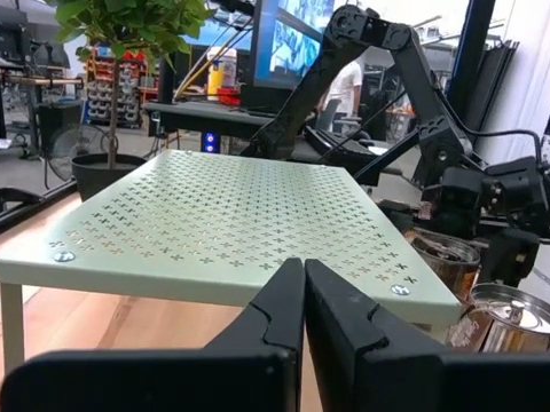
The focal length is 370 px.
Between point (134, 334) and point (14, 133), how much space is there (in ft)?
13.847

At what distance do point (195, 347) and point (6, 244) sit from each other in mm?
310

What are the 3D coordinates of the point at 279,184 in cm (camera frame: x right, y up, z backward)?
(0.4, 2.0, -34.6)

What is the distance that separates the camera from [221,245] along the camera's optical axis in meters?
0.220

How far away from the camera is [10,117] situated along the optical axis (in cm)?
363.1

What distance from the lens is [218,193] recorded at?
1.005 feet

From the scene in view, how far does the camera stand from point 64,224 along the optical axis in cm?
21.6

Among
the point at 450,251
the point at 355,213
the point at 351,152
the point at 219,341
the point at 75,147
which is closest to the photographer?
the point at 219,341

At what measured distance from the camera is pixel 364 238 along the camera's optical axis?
0.249 m

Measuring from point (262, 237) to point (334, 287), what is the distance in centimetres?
15.3

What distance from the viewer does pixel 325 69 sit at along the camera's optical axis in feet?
2.122

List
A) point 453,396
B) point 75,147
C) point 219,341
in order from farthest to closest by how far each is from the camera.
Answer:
point 75,147
point 219,341
point 453,396

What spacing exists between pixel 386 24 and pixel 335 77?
0.120m

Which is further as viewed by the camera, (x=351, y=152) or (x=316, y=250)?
(x=351, y=152)

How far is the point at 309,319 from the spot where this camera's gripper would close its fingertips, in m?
0.020

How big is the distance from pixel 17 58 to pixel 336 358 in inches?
169.62

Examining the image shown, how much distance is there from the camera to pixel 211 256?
205 millimetres

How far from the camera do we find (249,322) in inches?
2.63

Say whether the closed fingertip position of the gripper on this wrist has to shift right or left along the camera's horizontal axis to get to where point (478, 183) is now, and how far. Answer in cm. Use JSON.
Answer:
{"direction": "right", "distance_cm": 24.2}

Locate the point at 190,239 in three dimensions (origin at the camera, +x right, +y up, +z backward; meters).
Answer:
(-0.050, -0.020, -0.222)

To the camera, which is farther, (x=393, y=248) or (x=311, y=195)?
(x=311, y=195)

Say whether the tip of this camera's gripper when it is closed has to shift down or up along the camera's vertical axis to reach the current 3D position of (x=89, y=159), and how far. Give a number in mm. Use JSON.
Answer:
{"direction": "up", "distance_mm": 101}

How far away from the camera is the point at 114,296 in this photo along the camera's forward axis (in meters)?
0.389

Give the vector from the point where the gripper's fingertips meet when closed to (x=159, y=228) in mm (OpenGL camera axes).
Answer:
(-81, 6, -122)

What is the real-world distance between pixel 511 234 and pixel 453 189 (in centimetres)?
8.5

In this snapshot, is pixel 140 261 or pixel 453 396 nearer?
pixel 453 396

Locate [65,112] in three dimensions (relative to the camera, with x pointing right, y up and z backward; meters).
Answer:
(-1.966, 0.877, -3.449)
